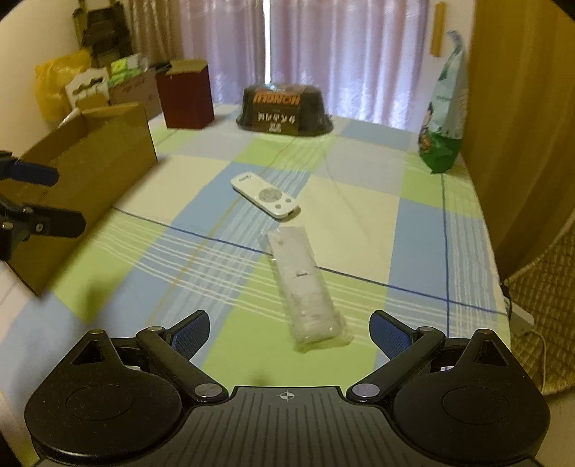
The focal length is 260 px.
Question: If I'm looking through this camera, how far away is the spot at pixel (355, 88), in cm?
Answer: 122.5 cm

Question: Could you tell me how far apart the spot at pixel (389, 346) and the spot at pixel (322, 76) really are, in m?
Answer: 1.524 m

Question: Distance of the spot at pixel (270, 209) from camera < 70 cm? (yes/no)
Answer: Yes

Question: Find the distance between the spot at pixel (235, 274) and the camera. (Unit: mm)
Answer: 290 mm

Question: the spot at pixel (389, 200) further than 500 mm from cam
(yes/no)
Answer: No

